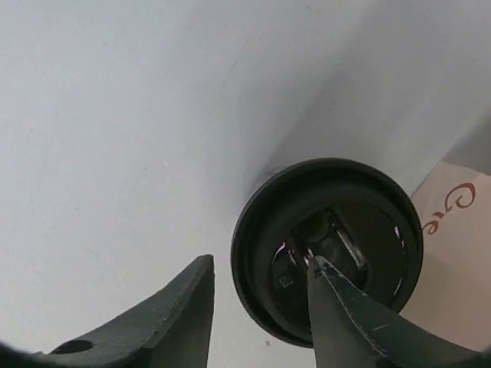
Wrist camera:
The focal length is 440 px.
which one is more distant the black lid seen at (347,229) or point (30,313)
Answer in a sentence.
In terms of distance to the camera, between the black lid seen at (347,229) and point (30,313) the larger belongs to point (30,313).
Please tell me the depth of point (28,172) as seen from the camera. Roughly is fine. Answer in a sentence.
Measured from the camera, point (28,172) is 27 centimeters away.
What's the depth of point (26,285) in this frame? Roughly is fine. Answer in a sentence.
The depth of point (26,285) is 29 centimeters.
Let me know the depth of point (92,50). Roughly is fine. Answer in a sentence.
By my estimate, point (92,50) is 26 centimeters from the camera.
